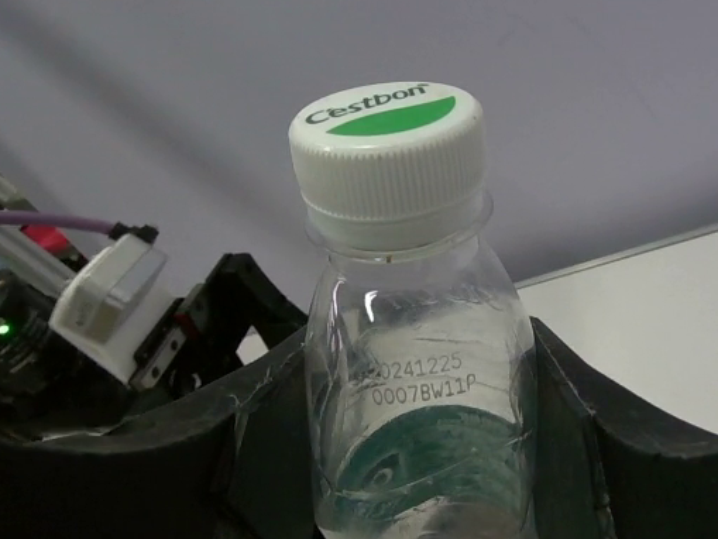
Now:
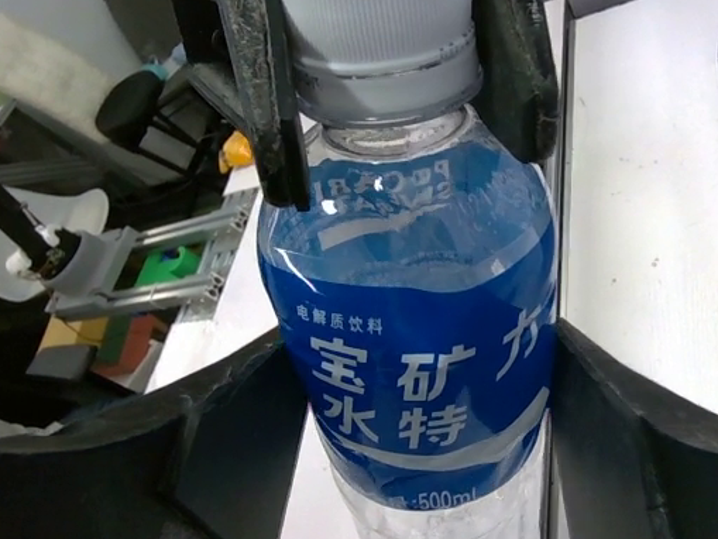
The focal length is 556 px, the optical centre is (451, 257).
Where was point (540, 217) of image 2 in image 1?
moved
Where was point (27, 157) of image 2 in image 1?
out of view
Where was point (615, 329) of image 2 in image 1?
out of view
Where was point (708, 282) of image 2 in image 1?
out of view
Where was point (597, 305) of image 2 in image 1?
out of view
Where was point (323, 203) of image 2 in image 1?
moved
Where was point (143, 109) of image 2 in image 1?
out of view
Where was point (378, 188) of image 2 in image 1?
moved
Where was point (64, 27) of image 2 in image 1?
out of view
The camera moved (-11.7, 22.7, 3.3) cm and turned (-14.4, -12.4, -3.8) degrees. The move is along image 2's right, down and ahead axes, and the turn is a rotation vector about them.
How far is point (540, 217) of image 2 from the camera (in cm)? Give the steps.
In image 1: it moved, so can't triangulate
Depth ≈ 10.2 cm
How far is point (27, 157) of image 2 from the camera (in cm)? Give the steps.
In image 1: out of view, so can't triangulate
Depth ≈ 233.0 cm
